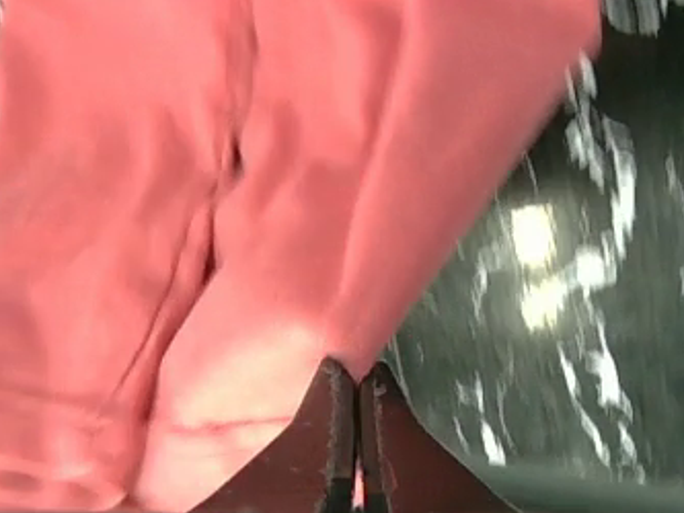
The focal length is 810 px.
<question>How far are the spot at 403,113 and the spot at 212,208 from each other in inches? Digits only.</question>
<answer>3.5</answer>
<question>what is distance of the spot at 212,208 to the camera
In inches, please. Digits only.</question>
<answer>10.6</answer>
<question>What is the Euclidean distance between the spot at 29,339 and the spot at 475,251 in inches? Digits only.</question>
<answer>5.7</answer>
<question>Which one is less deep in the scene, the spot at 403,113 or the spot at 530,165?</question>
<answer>spot at 403,113</answer>
